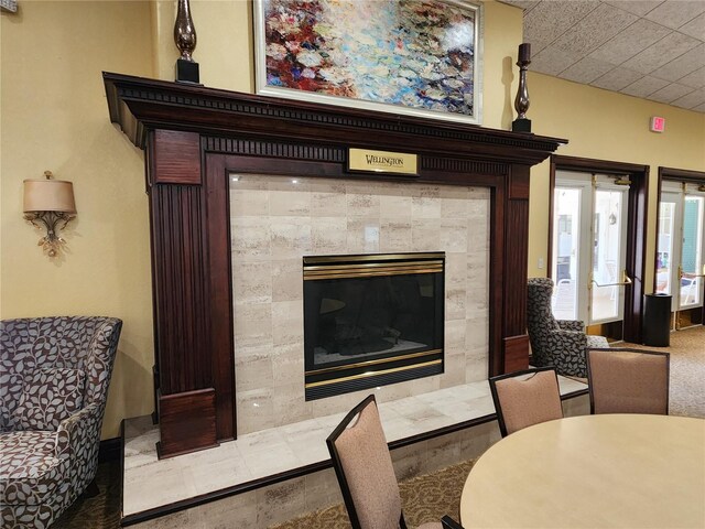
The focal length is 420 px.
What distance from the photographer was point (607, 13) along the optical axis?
350 cm

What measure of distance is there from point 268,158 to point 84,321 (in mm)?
1472

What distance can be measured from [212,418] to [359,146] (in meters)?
1.87

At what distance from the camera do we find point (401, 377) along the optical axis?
3127 millimetres

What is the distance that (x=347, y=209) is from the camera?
2830mm

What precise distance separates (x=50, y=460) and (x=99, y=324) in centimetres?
77

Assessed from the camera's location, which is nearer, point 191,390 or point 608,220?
point 191,390

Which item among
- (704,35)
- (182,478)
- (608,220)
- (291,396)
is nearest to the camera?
(182,478)

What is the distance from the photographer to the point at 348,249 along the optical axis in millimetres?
2861

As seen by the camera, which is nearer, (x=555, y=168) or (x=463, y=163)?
(x=463, y=163)

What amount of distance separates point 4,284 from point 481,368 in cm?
335

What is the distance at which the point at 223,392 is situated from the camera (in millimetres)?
2479

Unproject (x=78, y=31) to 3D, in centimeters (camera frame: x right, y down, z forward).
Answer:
(-170, -144, 261)

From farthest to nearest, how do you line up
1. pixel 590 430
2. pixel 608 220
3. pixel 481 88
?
pixel 608 220 > pixel 481 88 > pixel 590 430

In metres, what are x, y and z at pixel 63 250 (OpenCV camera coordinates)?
(-1.81, -0.09, 2.64)

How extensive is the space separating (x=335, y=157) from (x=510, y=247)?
1.66 meters

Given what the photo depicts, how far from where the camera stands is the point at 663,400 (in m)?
2.17

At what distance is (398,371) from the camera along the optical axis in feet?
10.3

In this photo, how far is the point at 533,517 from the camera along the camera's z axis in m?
1.18

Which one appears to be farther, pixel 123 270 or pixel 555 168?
pixel 555 168

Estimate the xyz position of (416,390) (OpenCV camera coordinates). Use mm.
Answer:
(484, 948, 3168)

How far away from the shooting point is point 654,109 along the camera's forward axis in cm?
530

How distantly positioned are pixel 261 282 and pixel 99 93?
5.20 feet
